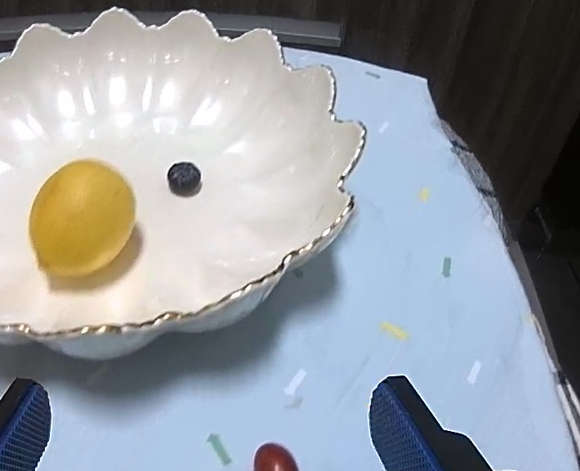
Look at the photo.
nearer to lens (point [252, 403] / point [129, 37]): point [252, 403]
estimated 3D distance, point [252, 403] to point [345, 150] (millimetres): 138
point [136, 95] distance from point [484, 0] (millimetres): 505
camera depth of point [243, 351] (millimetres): 244
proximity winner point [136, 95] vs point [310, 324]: point [310, 324]
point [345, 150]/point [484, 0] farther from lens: point [484, 0]
